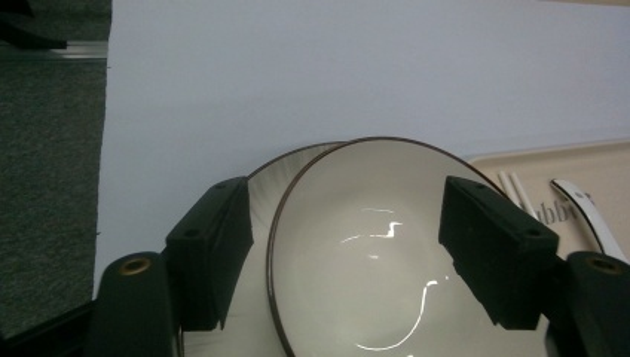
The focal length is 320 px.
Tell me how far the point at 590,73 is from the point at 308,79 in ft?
1.114

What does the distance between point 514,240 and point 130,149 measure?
20.9 cm

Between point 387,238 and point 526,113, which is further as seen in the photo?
point 526,113

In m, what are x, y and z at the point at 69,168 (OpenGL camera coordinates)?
(-0.655, 0.026, -0.849)

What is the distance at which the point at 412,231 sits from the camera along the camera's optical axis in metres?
0.190

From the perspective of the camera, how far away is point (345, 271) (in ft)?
0.620

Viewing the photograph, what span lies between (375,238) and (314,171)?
74 millimetres

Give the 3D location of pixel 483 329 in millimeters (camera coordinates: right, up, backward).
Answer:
(93, -83, -176)

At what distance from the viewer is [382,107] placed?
26.5 centimetres

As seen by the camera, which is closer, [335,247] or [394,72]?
[335,247]

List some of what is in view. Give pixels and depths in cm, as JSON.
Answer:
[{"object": "plate", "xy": [262, 201], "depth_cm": 17.6}, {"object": "bowl", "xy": [372, 252], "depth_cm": 19.5}]

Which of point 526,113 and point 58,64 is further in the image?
point 58,64

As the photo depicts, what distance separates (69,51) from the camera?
104.0 centimetres

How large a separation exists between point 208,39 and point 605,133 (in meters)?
0.382

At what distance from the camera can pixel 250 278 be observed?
0.170 m

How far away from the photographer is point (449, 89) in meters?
0.296

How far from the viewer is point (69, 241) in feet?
2.507

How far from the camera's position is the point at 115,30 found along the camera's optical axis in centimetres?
24.8
